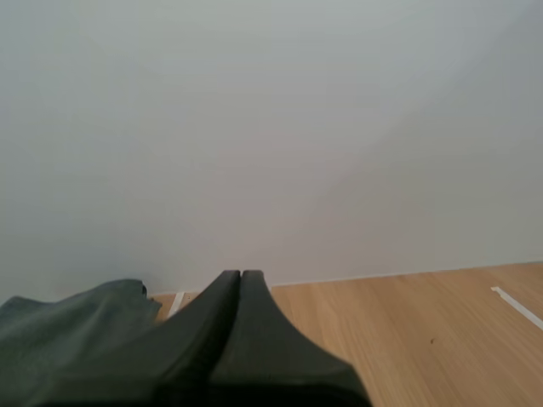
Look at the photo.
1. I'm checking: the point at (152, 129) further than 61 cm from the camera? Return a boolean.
False
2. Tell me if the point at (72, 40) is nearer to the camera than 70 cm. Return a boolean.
True
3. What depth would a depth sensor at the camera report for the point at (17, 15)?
38.9 cm.
